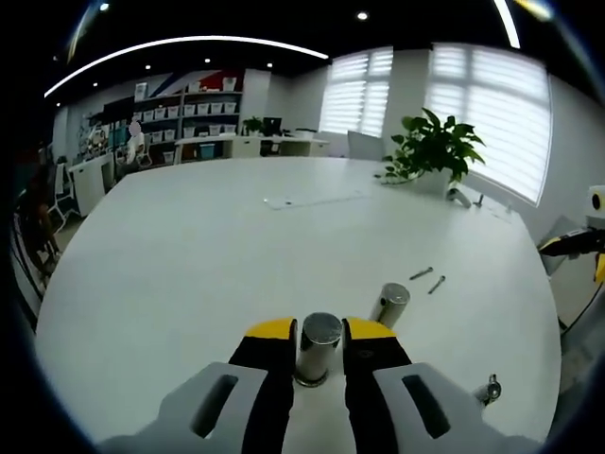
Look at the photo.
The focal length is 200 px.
- The upright pin at 320,353 — depth? In m, please.
= 0.09
- So how far is the upright pin at 320,353 from the spot at pixel 266,76? In m, please.
= 5.97
- What distance separates the spot at pixel 363,100 from the camera? In m, please.
= 2.90
